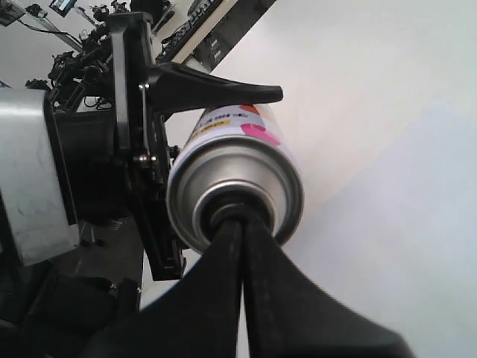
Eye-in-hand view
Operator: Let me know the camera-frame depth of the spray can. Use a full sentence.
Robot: In this image, the depth of the spray can is roughly 13.2 cm.
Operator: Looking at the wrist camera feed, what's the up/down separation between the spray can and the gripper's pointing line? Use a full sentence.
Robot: In the wrist view, the vertical jog that puts the tool tip in line with the spray can is 2.9 cm up.
